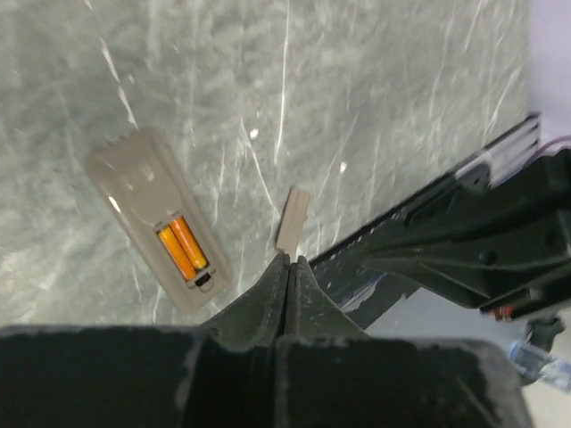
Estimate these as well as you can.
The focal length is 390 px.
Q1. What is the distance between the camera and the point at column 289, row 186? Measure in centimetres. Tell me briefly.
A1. Depth: 34.1 cm.

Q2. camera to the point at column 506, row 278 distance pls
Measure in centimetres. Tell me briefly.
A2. Depth: 20.8 cm.

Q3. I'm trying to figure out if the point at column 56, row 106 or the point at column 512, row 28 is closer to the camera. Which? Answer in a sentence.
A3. That would be the point at column 56, row 106.

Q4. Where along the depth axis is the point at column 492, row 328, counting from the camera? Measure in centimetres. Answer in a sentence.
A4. The depth is 70.2 cm.

